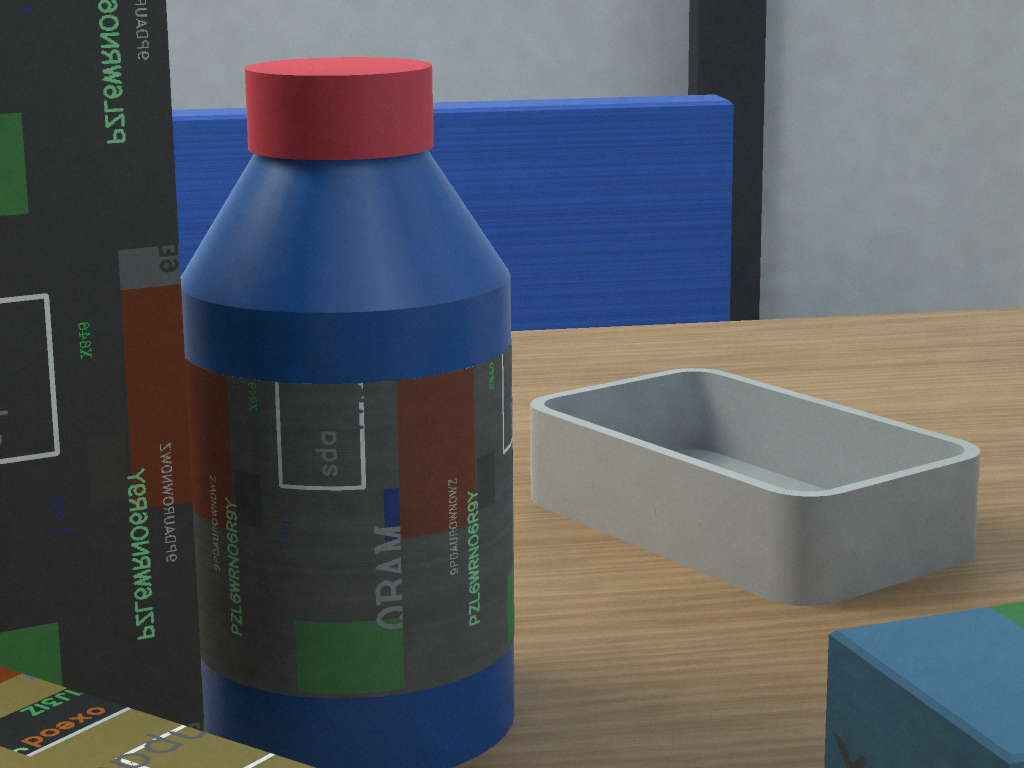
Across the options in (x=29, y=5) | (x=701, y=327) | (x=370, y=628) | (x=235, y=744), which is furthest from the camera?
(x=701, y=327)

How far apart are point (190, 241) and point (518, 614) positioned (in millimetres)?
1660

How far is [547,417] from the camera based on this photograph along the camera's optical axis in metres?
0.45

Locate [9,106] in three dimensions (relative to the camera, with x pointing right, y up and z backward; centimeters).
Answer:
(-6.2, 3.4, -24.7)

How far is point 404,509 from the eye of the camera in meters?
0.31

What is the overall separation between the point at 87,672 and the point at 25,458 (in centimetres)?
3.2

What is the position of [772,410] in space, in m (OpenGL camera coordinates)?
(0.062, -0.006, -0.469)

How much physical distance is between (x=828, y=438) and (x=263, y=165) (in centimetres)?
18.7

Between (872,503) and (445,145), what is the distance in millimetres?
1656

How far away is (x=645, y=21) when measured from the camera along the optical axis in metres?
2.76

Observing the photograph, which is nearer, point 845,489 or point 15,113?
point 15,113

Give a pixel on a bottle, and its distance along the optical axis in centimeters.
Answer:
[351, 434], 30.6 centimeters

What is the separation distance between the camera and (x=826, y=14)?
2.74m

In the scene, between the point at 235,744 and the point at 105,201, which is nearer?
the point at 235,744

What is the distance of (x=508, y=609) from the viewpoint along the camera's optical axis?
0.34 metres

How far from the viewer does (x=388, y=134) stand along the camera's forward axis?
0.31 meters

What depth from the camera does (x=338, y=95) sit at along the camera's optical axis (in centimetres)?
30.5

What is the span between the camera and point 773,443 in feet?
1.54
